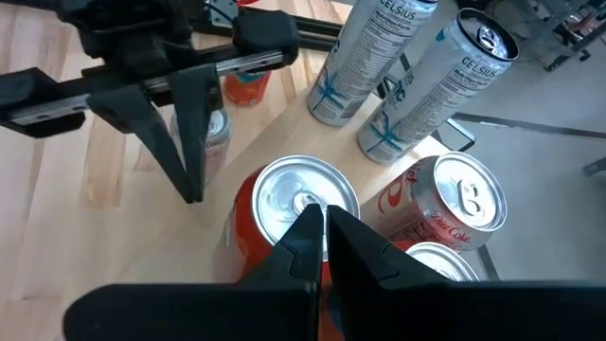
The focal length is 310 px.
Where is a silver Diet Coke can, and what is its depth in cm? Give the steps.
Position in the image: (440, 205)
Endpoints: (406, 170), (470, 250)
Size in the image = √((470 - 406)² + (250 - 170)²) = 102 px
Physical size ≈ 6.0 cm
Depth = focal length · physical size / size in the image = 310 · 6.0 / 102 = 18.2 cm
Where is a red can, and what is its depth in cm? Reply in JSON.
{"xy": [244, 85], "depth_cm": 45.3}
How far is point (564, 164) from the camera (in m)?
2.212
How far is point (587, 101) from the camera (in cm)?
279.3
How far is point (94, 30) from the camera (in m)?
0.167
